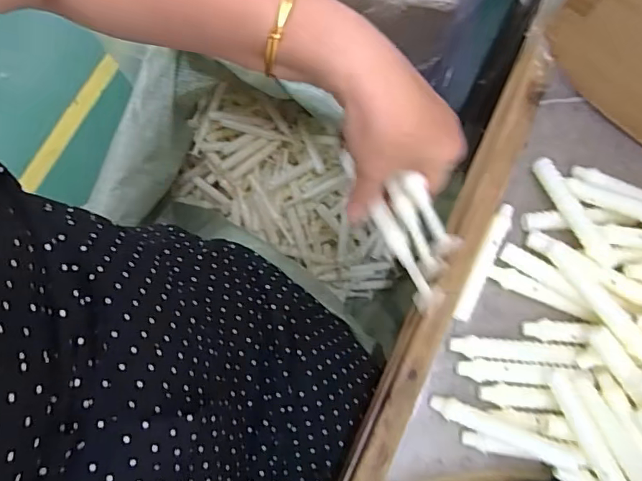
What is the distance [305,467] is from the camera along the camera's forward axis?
426mm

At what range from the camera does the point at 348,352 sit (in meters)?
0.466

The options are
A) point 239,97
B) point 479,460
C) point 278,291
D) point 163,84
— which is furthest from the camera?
point 239,97

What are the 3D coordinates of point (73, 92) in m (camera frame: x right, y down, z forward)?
(-0.556, -0.333, 1.096)

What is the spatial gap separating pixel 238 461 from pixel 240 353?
7.9 cm

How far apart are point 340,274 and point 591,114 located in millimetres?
489

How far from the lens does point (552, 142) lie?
0.388 meters

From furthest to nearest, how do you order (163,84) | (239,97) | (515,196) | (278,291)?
1. (239,97)
2. (163,84)
3. (278,291)
4. (515,196)

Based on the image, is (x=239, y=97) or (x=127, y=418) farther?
(x=239, y=97)

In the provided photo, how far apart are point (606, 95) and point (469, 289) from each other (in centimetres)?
18.1

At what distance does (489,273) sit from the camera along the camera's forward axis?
0.357 meters

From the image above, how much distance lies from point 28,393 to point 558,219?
1.134 ft

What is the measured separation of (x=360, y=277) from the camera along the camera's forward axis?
32.56 inches

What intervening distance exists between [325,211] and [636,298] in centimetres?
49.8

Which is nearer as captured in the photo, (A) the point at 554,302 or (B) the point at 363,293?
(A) the point at 554,302

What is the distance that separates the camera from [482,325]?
358 mm

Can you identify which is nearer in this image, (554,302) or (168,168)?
(554,302)

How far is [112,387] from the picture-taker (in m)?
0.262

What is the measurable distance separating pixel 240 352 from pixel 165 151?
0.368 meters

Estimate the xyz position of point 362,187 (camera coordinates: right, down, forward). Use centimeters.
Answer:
(2.7, -3.4, 31.6)

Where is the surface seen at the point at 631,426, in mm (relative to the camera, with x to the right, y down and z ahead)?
(193, 115, 303)

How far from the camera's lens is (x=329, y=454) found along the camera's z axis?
421 millimetres

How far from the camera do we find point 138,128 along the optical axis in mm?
642
